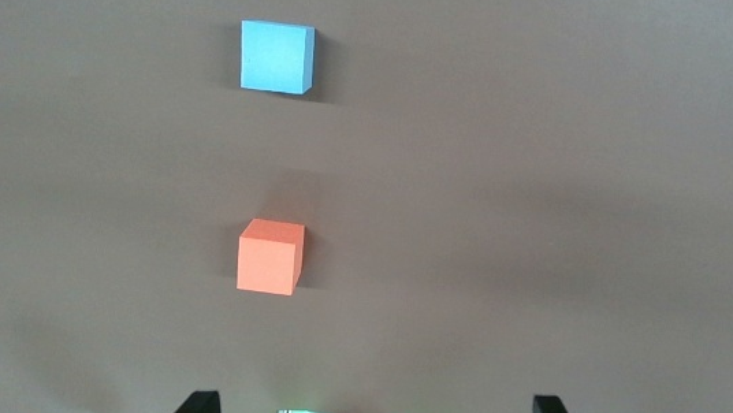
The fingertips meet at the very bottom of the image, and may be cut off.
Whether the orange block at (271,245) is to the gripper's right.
No

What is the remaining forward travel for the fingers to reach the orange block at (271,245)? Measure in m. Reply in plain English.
The orange block at (271,245) lies ahead of the gripper tips, along the gripper axis, by 0.405 m.

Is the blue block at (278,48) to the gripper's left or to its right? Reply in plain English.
To center on the blue block at (278,48), the arm must translate left.

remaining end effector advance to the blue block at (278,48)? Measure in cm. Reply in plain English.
The forward offset of the blue block at (278,48) from the gripper's fingertips along the gripper's pointing direction is 35.5 cm.

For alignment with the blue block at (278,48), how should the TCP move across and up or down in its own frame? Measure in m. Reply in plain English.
The sideways and vertical offset from the gripper's axis to the blue block at (278,48) is 0.116 m to the left and 0.175 m up.

